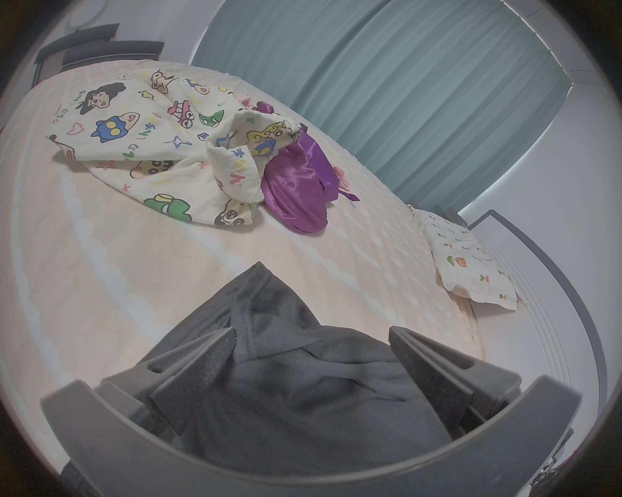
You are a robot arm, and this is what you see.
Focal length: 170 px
Estimate how far from the lens the spot at (172, 216) is. Answer: 0.119 m.
For my depth test, please say which of the spot at (374, 192) and the spot at (303, 222) is the farther object. Answer: The spot at (374, 192), I'd say.
which one closer to camera, the spot at (353, 243) or the spot at (245, 205)? Answer: The spot at (245, 205) is nearer the lens.
please estimate depth for the spot at (179, 195) Answer: 0.119 m, roughly.
What depth would a depth sensor at the camera report for the spot at (462, 212)? Answer: About 1.061 m from the camera.
Any idea how far the spot at (303, 222) is from the spot at (179, 195)? Answer: ~0.132 m
Work out how far the spot at (172, 216) is from the spot at (245, 205). Answer: Roughly 0.066 m.
